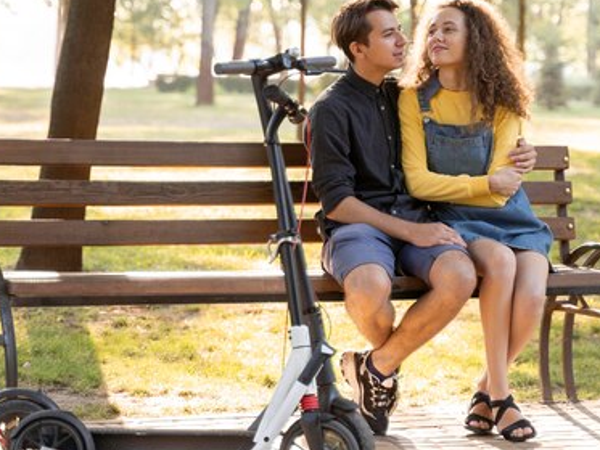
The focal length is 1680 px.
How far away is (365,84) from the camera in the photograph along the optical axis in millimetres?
5871

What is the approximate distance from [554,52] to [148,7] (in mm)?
23576

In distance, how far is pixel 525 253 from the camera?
230 inches

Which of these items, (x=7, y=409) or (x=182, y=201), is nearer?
(x=7, y=409)

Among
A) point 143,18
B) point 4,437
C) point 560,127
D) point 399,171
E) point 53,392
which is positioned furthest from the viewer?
point 143,18

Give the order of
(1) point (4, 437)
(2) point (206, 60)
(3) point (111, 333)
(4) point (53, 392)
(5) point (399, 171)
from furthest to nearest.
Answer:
(2) point (206, 60) → (3) point (111, 333) → (4) point (53, 392) → (5) point (399, 171) → (1) point (4, 437)

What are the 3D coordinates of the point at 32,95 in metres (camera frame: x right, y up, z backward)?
(-7.16, 3.47, -45.25)

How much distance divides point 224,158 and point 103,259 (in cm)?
557

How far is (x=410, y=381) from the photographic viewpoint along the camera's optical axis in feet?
25.4

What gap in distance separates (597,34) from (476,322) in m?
65.5

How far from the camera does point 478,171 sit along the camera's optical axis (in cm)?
594

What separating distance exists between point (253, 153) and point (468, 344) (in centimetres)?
301

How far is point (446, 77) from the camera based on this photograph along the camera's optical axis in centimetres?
596

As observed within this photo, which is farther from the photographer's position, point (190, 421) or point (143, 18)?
point (143, 18)

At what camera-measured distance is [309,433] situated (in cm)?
480

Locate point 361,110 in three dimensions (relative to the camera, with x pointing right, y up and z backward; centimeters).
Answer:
(21, 40, -582)

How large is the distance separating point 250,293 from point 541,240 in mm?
1076

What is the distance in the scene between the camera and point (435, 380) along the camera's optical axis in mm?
7796

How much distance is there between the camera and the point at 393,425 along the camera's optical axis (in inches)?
238

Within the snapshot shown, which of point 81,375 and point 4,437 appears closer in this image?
point 4,437

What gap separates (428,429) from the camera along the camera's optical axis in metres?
5.97

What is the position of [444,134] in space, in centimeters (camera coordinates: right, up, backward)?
(51, 32, -592)

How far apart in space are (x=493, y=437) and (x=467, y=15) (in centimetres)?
149
